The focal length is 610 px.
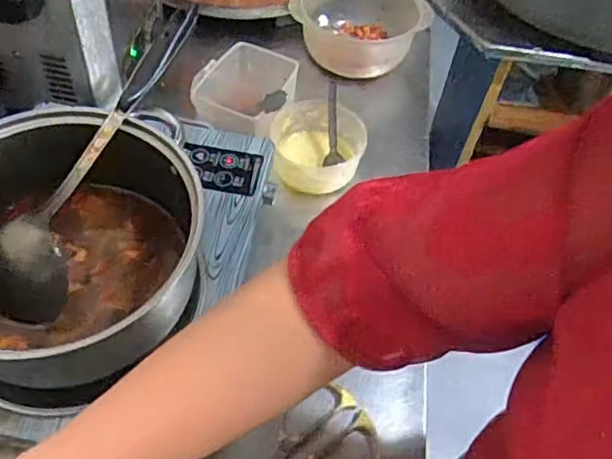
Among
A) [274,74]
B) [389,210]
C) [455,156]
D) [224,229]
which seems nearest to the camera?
[389,210]

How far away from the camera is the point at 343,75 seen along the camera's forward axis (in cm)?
85.1

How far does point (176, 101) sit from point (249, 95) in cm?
24.3

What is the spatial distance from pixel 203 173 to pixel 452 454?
549 millimetres

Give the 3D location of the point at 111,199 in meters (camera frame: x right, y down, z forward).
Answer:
(-0.192, -0.030, 0.598)

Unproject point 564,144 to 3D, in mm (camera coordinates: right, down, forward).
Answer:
(117, -39, 281)

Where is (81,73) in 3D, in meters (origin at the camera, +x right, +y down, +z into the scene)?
(-0.266, -0.185, 0.712)

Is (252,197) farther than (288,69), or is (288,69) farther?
(288,69)

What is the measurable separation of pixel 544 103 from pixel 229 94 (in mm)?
655

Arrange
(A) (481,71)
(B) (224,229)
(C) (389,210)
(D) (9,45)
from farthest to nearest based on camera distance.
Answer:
(A) (481,71), (D) (9,45), (B) (224,229), (C) (389,210)

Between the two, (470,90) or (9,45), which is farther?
(470,90)

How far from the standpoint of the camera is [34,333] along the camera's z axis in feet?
1.634

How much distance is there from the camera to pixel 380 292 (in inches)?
12.45

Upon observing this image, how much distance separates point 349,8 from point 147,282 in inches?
22.20

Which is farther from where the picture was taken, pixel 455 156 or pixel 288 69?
pixel 455 156

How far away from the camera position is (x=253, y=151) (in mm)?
677

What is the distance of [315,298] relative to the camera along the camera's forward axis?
0.323 m

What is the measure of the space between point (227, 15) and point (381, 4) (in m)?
0.231

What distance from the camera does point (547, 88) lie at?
1107 mm

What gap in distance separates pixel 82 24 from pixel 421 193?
0.498 meters

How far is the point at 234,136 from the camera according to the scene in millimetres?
682

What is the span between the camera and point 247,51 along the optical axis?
75.1cm

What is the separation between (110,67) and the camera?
2.378ft
